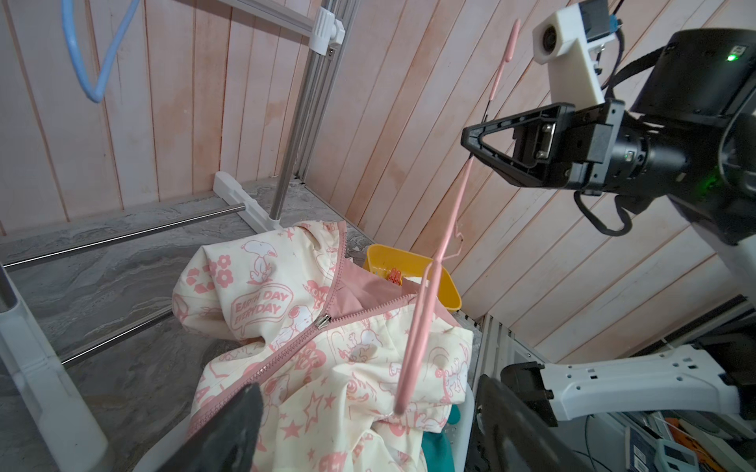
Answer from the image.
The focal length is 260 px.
To bring the tool in line with the cream pink-printed jacket, nudge it left.
Along the gripper's pointing direction, the cream pink-printed jacket lies ahead of the fingertips by 14.0 cm.
